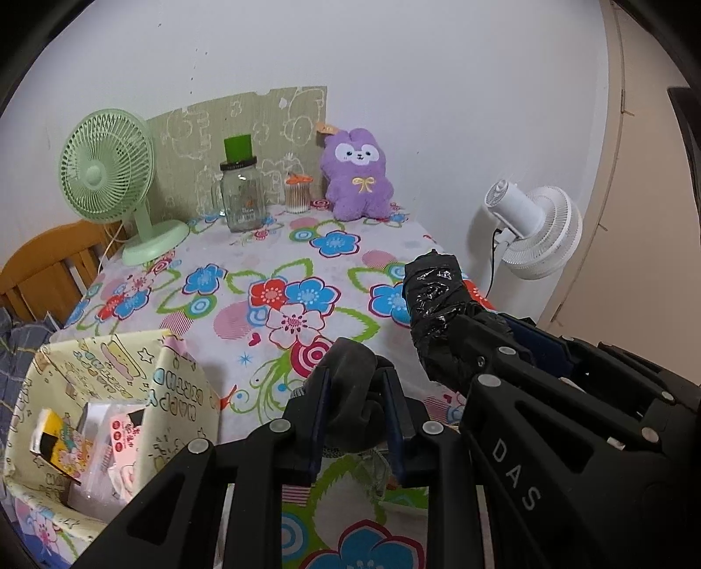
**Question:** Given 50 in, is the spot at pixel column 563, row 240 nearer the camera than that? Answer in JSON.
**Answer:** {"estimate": true}

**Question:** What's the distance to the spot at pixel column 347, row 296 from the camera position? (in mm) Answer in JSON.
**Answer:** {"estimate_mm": 336}

